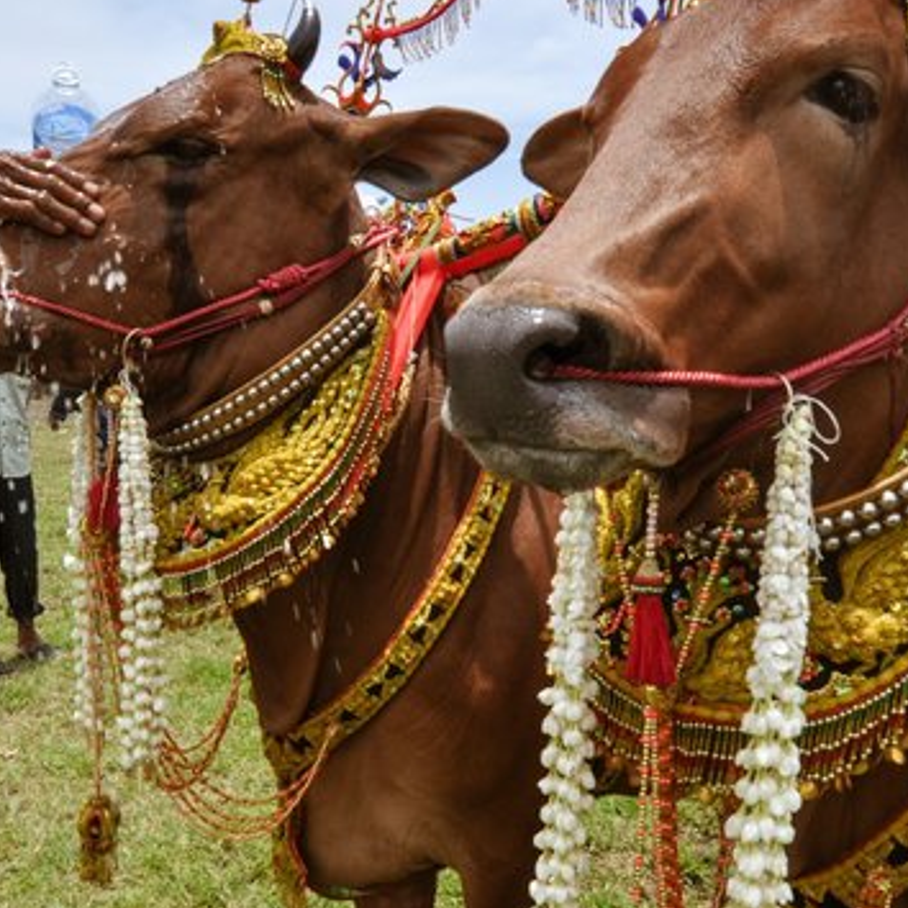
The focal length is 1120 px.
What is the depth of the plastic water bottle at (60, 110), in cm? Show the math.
Opposite edges: (62, 66), (62, 153)
Physical size ≈ 22.1 cm
Apparent size = 153 - 66 = 87 px
Depth = focal length × physical size / apparent size = 1120 × 22.1 / 87 = 284.5 cm
